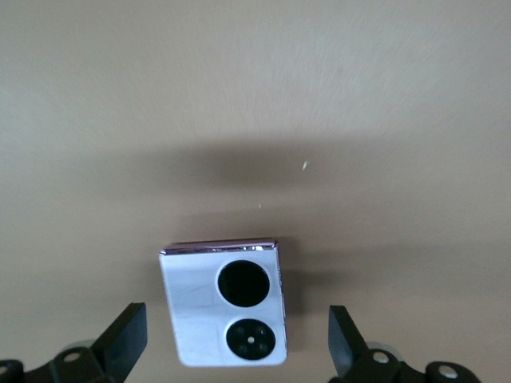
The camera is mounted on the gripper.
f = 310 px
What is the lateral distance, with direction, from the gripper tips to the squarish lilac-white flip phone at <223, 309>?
Left by 1.1 cm.
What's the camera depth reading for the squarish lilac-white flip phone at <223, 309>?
19.6 cm.
